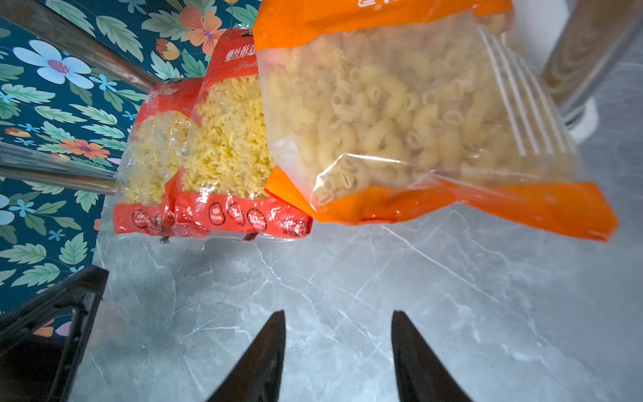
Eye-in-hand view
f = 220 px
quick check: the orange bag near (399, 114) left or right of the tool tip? right
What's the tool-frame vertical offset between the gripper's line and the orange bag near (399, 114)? up 6.9 cm
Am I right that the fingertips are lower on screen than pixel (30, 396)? no
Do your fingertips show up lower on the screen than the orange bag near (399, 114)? yes
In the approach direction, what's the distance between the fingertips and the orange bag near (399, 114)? 7.4 cm
